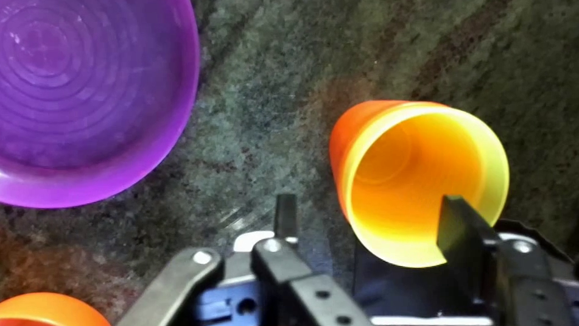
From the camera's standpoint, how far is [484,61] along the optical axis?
295mm

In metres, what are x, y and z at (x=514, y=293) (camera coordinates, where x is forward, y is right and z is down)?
(0.096, 0.048, 0.028)

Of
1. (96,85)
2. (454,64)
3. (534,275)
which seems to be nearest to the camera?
(534,275)

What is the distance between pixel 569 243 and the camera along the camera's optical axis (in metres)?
0.34

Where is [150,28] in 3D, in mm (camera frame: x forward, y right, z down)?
(267, -83, -79)

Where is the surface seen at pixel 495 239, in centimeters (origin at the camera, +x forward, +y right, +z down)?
(13.1, 6.0, 2.2)

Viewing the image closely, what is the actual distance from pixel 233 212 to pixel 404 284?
0.455ft

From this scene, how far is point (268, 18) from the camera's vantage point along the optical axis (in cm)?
27.5

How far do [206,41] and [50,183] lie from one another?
13.2 cm

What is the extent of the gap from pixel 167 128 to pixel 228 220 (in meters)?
0.08

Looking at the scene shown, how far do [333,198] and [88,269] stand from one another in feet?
0.58

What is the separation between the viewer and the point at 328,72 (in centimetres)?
28.7

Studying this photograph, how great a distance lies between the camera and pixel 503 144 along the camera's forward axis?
0.31 m

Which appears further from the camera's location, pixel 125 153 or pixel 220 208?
pixel 220 208

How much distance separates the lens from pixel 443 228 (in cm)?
16.7

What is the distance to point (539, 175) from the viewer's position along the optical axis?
0.32 m

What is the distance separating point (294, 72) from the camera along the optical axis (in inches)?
11.22

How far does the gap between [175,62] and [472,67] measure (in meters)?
0.19

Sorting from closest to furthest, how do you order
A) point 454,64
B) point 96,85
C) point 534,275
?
point 534,275, point 96,85, point 454,64

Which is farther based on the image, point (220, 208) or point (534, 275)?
point (220, 208)

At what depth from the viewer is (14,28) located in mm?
259

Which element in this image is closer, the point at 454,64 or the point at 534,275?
the point at 534,275
